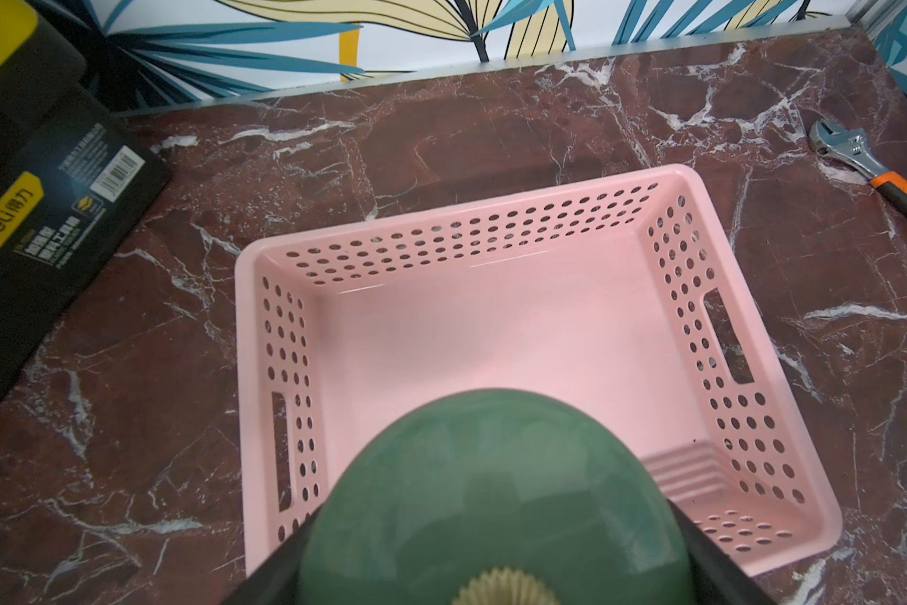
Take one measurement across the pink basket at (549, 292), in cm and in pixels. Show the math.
Physical size ≈ 34.7 cm
Edge pixels: (239, 384), (780, 367)
Size in the image = √((780 − 239)² + (384 − 367)²) = 541 px
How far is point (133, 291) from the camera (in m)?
0.307
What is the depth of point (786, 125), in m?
0.404
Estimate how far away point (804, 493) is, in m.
0.224
